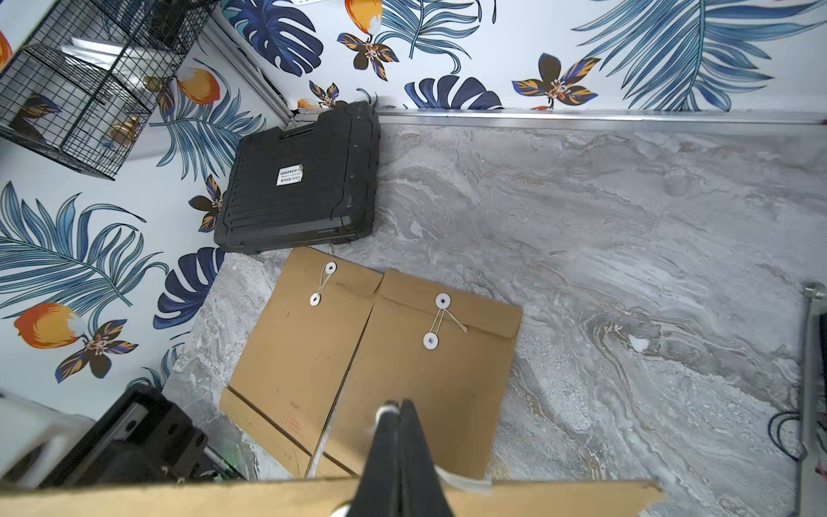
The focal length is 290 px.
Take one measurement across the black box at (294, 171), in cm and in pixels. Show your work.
Physical size ≈ 26.1 cm
Opposite edges: (290, 129), (303, 245)
Apparent size = √((303 − 290)² + (245 − 129)²) = 117 px
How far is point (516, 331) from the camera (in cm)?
42.8
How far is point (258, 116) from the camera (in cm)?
78.7
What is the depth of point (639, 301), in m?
0.390
